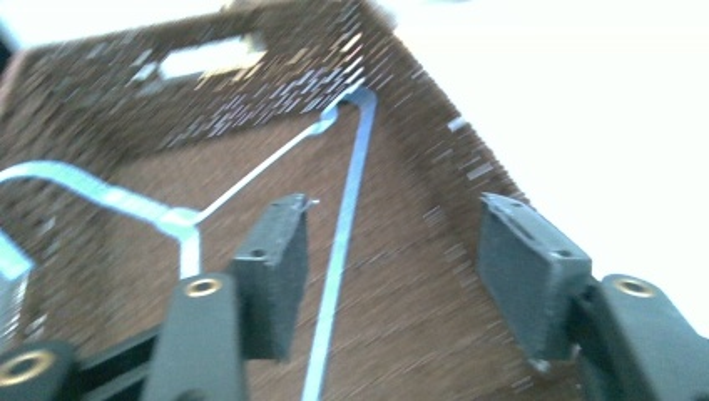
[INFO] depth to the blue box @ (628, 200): blue box not visible
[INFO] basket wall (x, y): (435, 167)
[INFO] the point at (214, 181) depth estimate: 0.33 m
